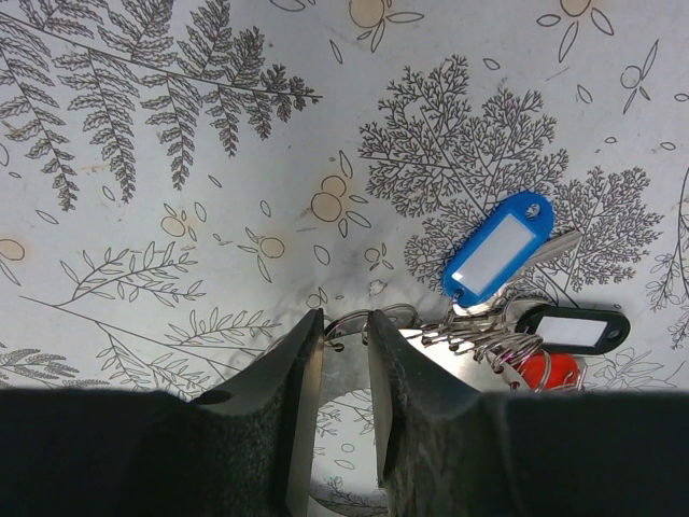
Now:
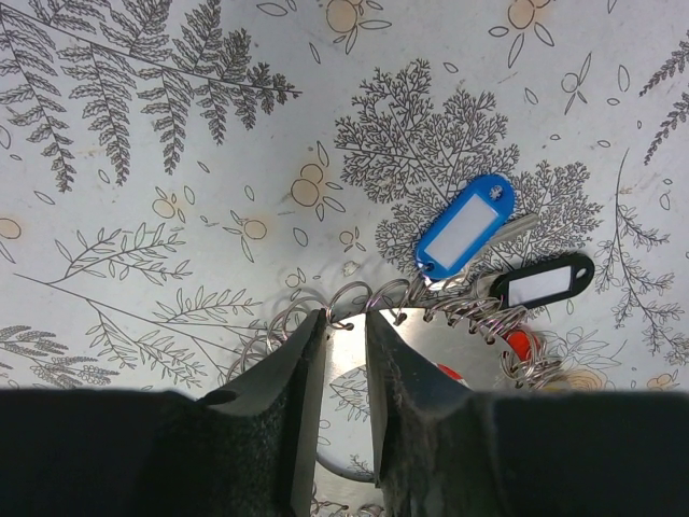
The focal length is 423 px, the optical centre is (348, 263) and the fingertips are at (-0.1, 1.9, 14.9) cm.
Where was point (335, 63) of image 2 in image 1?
[359, 62]
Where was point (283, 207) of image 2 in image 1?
[303, 223]
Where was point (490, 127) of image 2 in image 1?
[535, 131]
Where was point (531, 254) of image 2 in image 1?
[578, 270]
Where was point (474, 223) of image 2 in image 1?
[508, 245]
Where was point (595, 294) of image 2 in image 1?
[650, 312]
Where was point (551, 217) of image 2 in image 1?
[603, 229]
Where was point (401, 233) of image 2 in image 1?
[432, 249]
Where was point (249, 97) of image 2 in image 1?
[263, 103]
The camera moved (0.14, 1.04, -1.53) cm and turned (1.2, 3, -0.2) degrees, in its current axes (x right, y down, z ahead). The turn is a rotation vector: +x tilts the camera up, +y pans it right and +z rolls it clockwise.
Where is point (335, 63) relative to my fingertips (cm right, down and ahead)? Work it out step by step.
Same point in image 1: (359, 62)
Lens distortion: small
Corrected for the turn = (359, 62) rotated by (-1.2, -3, 0.2) degrees = (338, 73)
Disparity in y = 73 − 63 = 10 px
Pixels from centre = 73 − 263 = -190 px
Depth = (focal length × move down − pixels from centre × move ahead) / disparity = (423 × 1.04 − (-190) × (-1.53)) / 10 = (439.92 − 290.7) / 10 = 149.22 / 10 = 14.9 cm
Right of the camera = (x − centre x) × depth / focal length = (335 − 348) × 14.9 / 423 = -0.5 cm
Down from the camera = (y − centre y) × depth / focal length = (63 − 263) × 14.9 / 423 = -7.0 cm
Offset = (right, down, depth) − fingertips = (-0.5, -7.0, 14.9) − (-0.1, 1.9, 14.9) = (-0.4, -8.9, 0.0) cm
Between the fingers? no
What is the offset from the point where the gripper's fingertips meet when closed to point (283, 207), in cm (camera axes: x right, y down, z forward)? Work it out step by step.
Same point in image 1: (303, 223)
Lens distortion: small
Corrected for the turn = (303, 223) rotated by (-1.2, -3, 0.2) degrees = (281, 231)
Disparity in y = 231 − 207 = 24 px
Pixels from centre = 231 − 263 = -32 px
Depth = (focal length × move down − pixels from centre × move ahead) / disparity = (423 × 1.04 − (-32) × (-1.53)) / 24 = (439.92 − 48.96) / 24 = 390.96 / 24 = 16.3 cm
Right of the camera = (x − centre x) × depth / focal length = (283 − 348) × 16.3 / 423 = -2.5 cm
Down from the camera = (y − centre y) × depth / focal length = (207 − 263) × 16.3 / 423 = -2.2 cm
Offset = (right, down, depth) − fingertips = (-2.5, -2.2, 16.3) − (-0.1, 1.9, 14.9) = (-2.4, -4.1, 1.4) cm
Between the fingers? no
